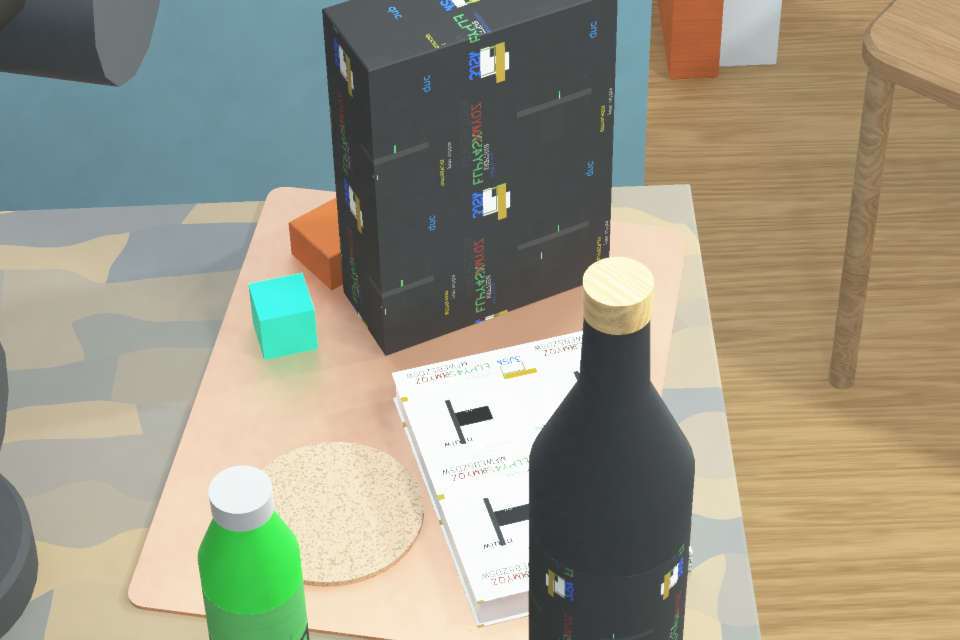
Input: Next: the bottle at pixel [611, 482] or the box at pixel [468, 155], which is closer to the camera?
Output: the bottle
Input: camera to point [675, 367] distance pls
Answer in cm.
Output: 140 cm
Input: How far away does the coaster at pixel [346, 510] sit from the point where this was shot (cm)?
Output: 132 cm
Input: Quick one: depth of point [710, 377] (cm)?
Output: 140 cm
